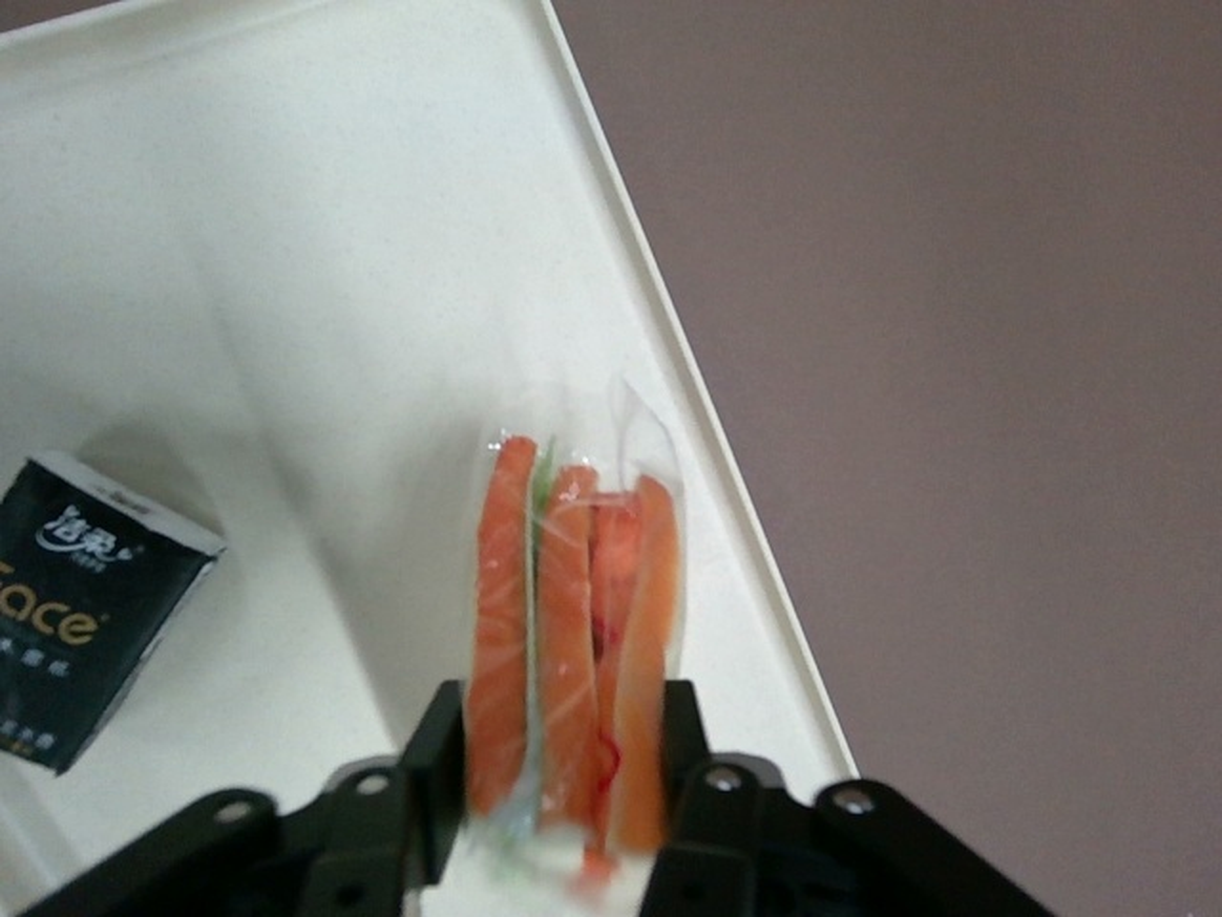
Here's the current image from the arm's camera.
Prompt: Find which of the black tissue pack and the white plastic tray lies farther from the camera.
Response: The white plastic tray

